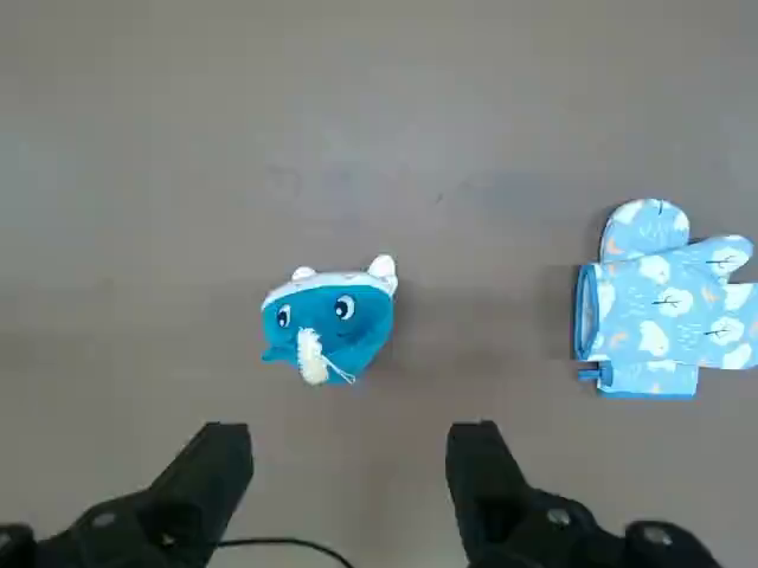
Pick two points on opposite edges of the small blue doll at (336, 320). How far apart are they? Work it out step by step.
True size ≈ 13.2 cm
Endpoints: (263, 324), (392, 318)
Apparent size = √((392 − 263)² + (324 − 318)²) = 129 px
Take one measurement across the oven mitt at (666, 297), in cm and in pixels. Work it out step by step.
True size ≈ 25.6 cm
Endpoints: (666, 201), (666, 395)
Apparent size = 395 − 201 = 194 px
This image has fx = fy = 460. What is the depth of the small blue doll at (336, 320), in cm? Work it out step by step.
Distance from the camera = focal length × true size / apparent size = 460 × 13.2 / 129 = 47.1 cm
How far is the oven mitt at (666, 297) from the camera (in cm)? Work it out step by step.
Distance from the camera = focal length × true size / apparent size = 460 × 25.6 / 194 = 60.7 cm
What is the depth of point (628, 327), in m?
0.565
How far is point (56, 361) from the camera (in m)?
0.645
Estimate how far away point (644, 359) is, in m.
0.598
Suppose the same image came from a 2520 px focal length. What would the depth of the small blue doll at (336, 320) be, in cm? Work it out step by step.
Distance from the camera = focal length × true size / apparent size = 2520 × 13.2 / 129 = 257.9 cm
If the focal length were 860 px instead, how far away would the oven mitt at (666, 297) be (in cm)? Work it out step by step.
Distance from the camera = focal length × true size / apparent size = 860 × 25.6 / 194 = 113.5 cm
